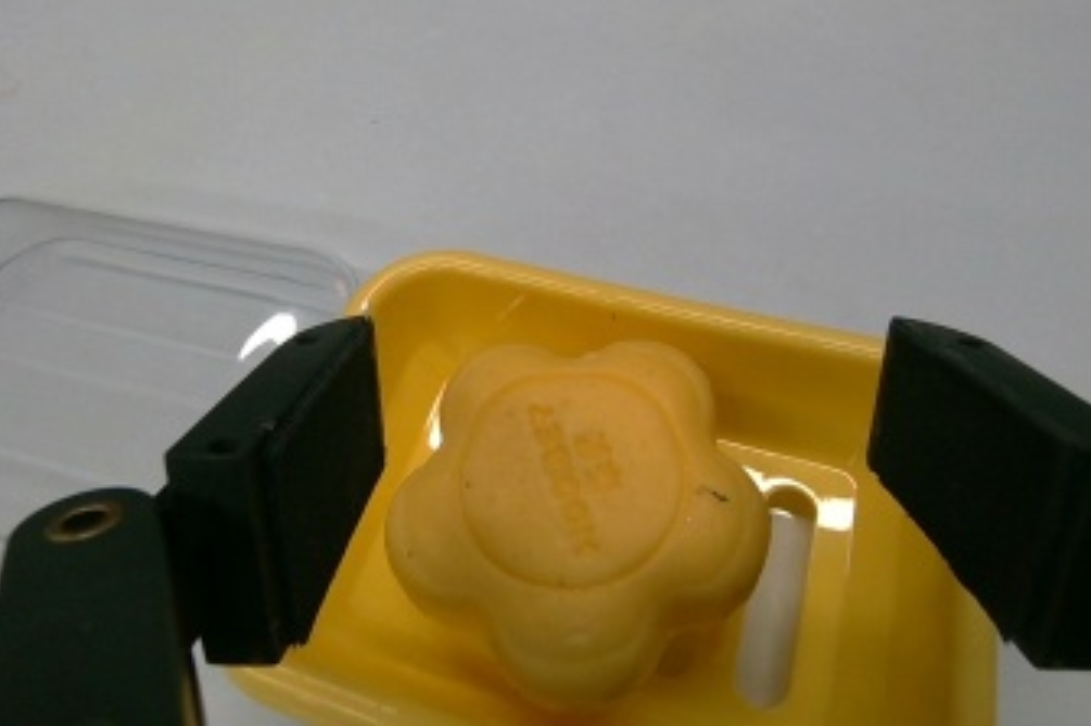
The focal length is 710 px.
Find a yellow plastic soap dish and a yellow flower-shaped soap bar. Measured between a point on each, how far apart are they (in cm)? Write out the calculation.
Yellow plastic soap dish: at (884, 662), depth ≈ 12.7 cm
Yellow flower-shaped soap bar: at (578, 525), depth ≈ 11.1 cm
Gap in the image plane ≈ 6.3 cm
Depth gap = 12.7 - 11.1 = 1.6 cm
Total distance = √(gap in the image plane² + depth gap²) = √(6.3² + 1.6²) = 6.5 cm
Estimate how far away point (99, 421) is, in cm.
18.2
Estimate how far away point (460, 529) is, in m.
0.113
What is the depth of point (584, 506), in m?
0.113
